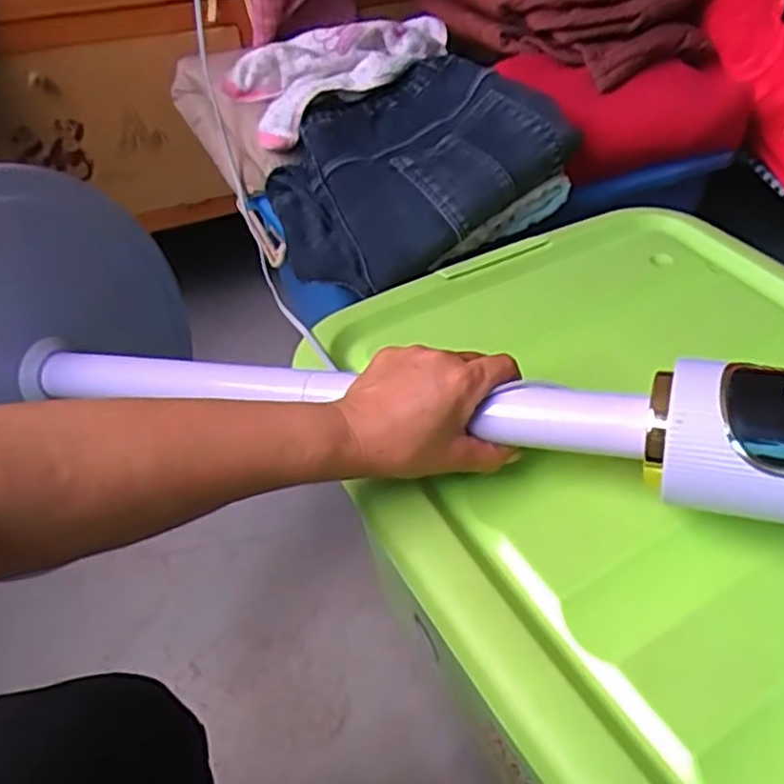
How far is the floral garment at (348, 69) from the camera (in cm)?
83.6
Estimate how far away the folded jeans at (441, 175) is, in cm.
74.9
